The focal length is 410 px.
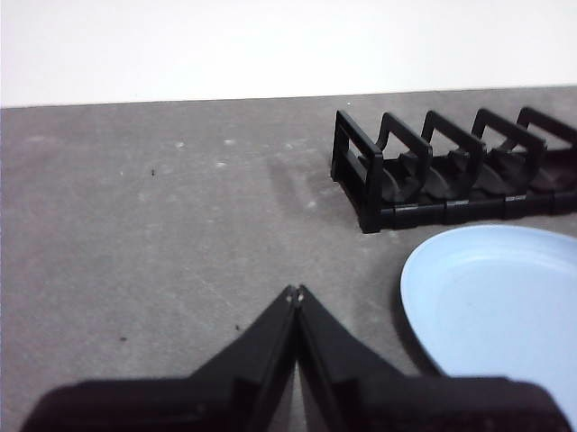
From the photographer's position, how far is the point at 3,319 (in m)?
0.273

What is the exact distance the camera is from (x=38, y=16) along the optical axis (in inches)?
23.39

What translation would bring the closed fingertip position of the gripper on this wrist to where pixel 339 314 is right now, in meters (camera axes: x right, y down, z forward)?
(0.031, 0.042, 0.156)

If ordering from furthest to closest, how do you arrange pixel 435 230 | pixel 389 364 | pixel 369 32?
pixel 369 32 → pixel 435 230 → pixel 389 364

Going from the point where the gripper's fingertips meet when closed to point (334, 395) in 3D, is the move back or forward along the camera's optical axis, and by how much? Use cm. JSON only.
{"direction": "back", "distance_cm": 6.1}

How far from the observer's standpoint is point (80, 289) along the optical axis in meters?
0.299

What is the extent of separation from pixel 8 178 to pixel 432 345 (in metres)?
0.450

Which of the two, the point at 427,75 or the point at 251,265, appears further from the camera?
the point at 427,75

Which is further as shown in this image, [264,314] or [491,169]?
[491,169]

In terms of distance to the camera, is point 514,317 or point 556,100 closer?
point 514,317

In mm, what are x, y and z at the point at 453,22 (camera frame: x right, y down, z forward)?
(284, -350, 738)

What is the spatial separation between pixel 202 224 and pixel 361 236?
0.146 metres

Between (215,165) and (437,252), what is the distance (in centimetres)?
27.8

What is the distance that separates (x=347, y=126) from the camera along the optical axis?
41.3 cm

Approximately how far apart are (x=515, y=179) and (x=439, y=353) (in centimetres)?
23.1

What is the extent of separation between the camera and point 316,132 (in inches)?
23.22

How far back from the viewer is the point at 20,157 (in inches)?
19.10

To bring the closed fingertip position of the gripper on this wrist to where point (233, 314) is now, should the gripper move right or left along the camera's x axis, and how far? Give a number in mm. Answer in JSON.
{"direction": "left", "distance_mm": 43}

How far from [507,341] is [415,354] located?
0.064m

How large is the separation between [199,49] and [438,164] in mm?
431

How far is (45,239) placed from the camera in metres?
0.348

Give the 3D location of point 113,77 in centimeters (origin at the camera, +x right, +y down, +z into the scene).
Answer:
(-29.2, -22.3, 65.9)

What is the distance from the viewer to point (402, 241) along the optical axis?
14.45 inches

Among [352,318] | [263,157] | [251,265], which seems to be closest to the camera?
[352,318]

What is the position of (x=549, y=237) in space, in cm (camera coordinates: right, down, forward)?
(20.9, 1.7, 33.8)

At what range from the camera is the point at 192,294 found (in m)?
0.299

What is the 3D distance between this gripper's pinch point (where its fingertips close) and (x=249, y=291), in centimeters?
17.7
